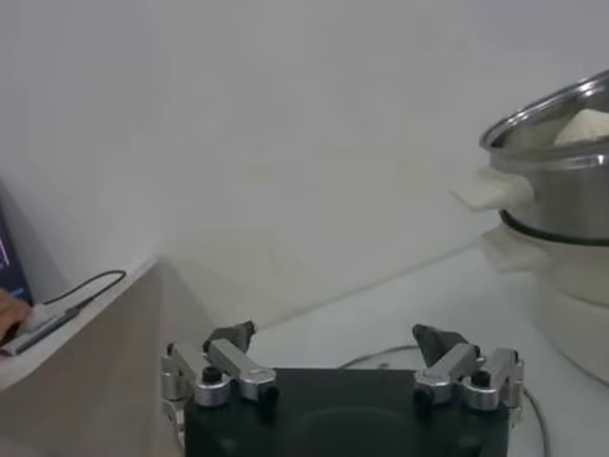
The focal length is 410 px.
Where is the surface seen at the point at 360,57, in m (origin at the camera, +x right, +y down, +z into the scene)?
(0.085, -0.257, 0.612)

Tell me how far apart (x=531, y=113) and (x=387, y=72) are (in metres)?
0.259

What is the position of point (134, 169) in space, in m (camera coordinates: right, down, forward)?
(-0.285, -0.099, 0.695)

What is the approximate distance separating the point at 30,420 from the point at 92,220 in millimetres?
478

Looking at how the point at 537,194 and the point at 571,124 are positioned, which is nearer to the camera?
the point at 537,194

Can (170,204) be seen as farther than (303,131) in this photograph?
Yes

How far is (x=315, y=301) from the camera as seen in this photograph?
2.348 feet

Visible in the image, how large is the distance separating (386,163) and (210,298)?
0.389 metres

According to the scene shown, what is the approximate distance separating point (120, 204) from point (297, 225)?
0.307 meters

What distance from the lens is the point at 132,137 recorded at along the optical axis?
26.86 inches

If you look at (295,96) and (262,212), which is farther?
(262,212)

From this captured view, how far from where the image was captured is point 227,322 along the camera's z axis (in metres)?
0.748

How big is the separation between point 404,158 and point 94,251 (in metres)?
0.564

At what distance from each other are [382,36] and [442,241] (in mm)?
332

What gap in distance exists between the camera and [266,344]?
2.227 feet

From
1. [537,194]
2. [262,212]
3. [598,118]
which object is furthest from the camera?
[262,212]

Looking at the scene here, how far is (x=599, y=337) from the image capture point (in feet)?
0.986

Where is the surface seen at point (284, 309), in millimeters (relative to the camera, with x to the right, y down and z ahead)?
(-35, 144, 728)

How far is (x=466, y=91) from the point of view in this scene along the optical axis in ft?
1.987

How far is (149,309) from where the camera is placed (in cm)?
75.9

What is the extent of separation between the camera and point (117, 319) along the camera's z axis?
0.770 metres

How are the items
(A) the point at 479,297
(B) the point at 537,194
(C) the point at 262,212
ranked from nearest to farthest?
1. (B) the point at 537,194
2. (A) the point at 479,297
3. (C) the point at 262,212

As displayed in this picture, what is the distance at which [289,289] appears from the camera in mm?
718
